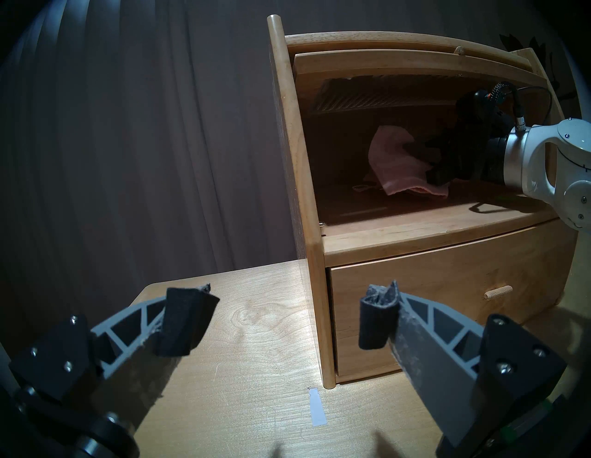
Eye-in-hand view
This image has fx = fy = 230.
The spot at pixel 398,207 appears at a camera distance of 28.1 cm.
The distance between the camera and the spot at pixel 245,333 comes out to 34.4 cm.
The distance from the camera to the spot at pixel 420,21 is 88.8 cm.
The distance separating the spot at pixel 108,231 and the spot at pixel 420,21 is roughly 191.6 cm.
